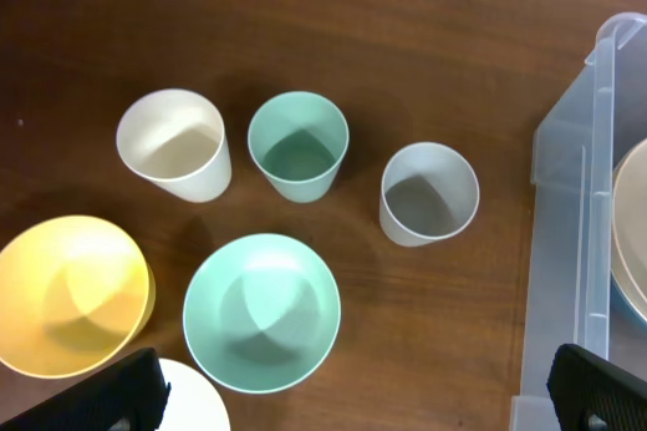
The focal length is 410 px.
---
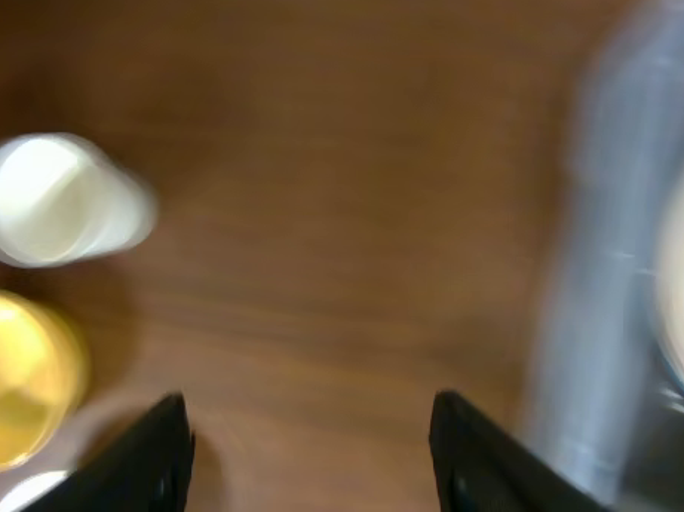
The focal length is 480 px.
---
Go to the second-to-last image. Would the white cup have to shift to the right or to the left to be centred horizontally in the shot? left
